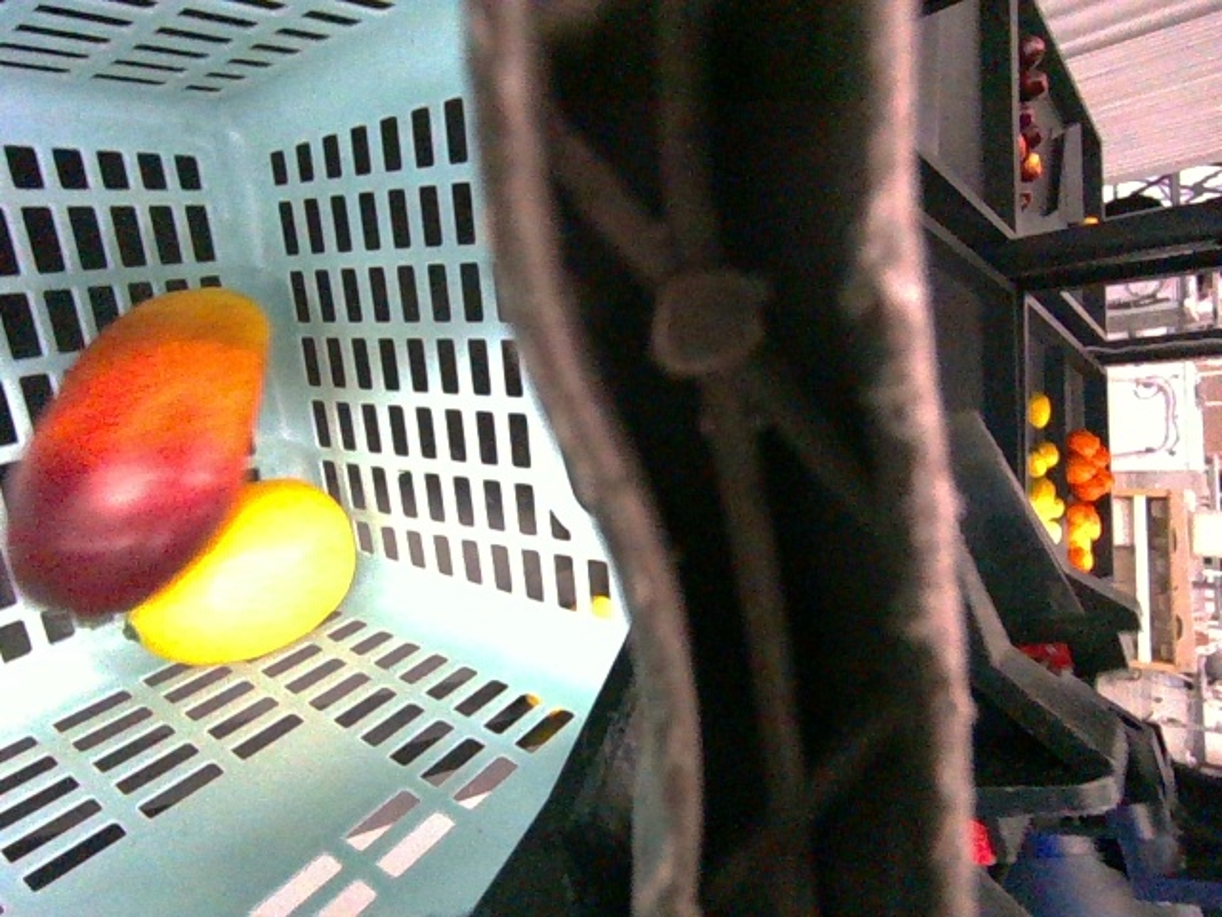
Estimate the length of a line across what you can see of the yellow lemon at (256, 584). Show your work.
Real size ≈ 8.2 cm
Edges: (183, 662), (335, 501)
Size in the image = √((335 − 183)² + (662 − 501)²) = 221 px
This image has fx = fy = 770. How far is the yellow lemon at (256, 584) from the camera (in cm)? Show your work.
Distance from the camera = focal length × real size ÷ size in the image = 770 × 8.2 ÷ 221 = 28.6 cm
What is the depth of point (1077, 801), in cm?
13.7
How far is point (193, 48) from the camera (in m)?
0.24
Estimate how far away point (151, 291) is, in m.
0.28
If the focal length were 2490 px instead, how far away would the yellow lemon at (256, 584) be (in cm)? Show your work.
Distance from the camera = focal length × real size ÷ size in the image = 2490 × 8.2 ÷ 221 = 92.4 cm
